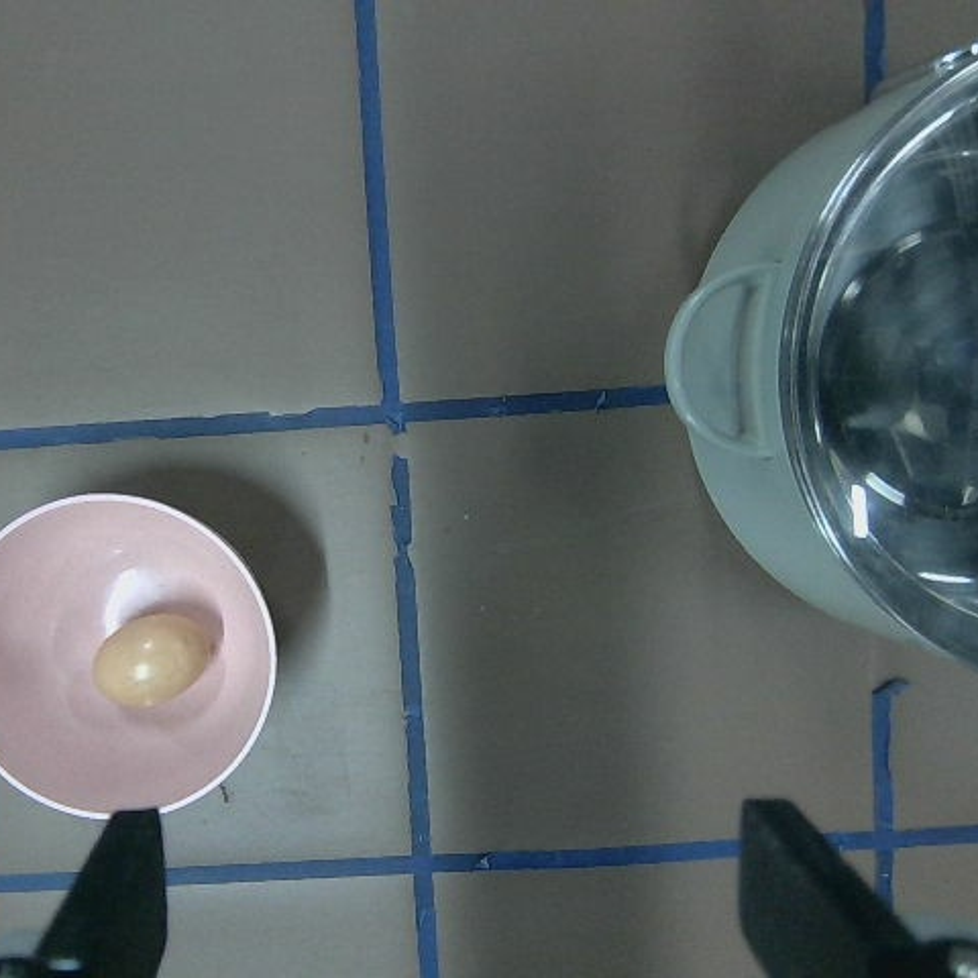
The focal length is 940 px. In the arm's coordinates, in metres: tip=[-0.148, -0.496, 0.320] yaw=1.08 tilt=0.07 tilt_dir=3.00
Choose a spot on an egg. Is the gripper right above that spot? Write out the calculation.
Egg: at (155, 661)
Where the gripper would land: (418, 576)
Error right in the picture: about -0.127 m
Error up in the picture: about -0.034 m
Picture right, in the arm's axes = (cos(yaw), sin(yaw)) = (cos(1.08), sin(1.08)) = (0.471, 0.882)
Picture up, in the arm's axes = (-sin(yaw), cos(yaw)) = (-0.882, 0.471)
Move = error right * picture right + error up * picture up = -0.127 * (0.471, 0.882) + (-0.034) * (-0.882, 0.471) = (-0.030, -0.128) m
Goal = tip + move = (-0.148, -0.496) + (-0.030, -0.128) = (-0.178, -0.624) m
Length of the move = sqrt((-0.030)^2 + (-0.128)^2) = 0.131 m
Lined up (within 0.02 m)? 0.131 >= 0.02, so no
